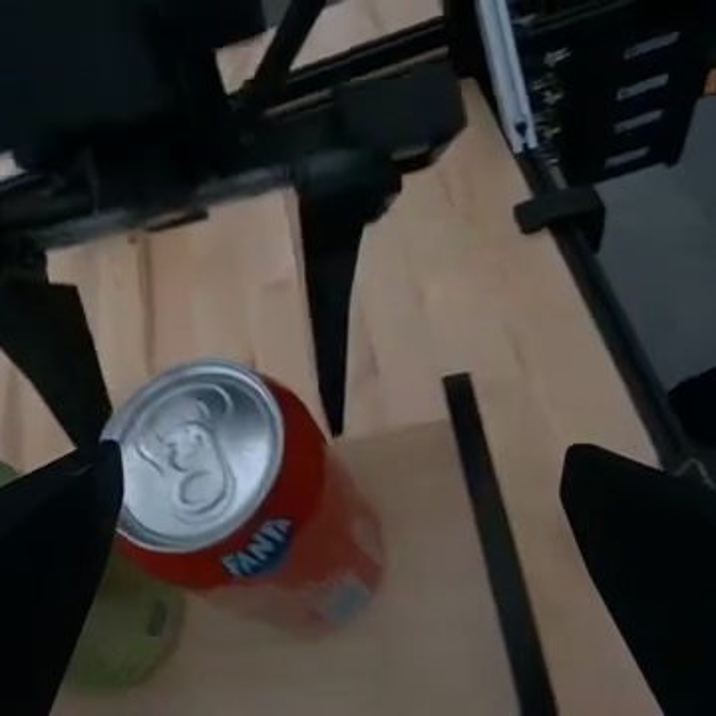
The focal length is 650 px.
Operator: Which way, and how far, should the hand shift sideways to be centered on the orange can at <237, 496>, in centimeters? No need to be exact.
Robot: I'd say 2cm left.
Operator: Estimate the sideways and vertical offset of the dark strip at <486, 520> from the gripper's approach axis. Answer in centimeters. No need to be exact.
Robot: It's 6cm right and 8cm down.
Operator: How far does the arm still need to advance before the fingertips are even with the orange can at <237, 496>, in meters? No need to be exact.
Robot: Something like 0.04m.
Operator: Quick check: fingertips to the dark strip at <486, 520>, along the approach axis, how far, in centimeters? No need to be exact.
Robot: Approx. 11cm.
